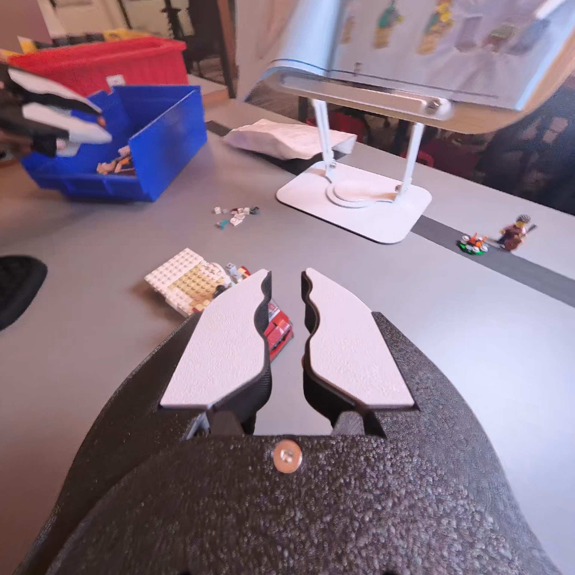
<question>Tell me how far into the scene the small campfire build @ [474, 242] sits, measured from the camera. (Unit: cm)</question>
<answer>32.3 cm</answer>
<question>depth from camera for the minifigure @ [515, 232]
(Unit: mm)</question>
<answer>311 mm</answer>
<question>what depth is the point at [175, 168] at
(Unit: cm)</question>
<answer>47.3 cm</answer>
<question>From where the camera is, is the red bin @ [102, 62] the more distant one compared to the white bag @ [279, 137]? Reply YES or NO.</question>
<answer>YES</answer>
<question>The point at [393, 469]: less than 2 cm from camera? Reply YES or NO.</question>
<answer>NO</answer>
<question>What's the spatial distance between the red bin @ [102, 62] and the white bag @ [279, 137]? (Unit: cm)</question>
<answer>56.4 cm</answer>
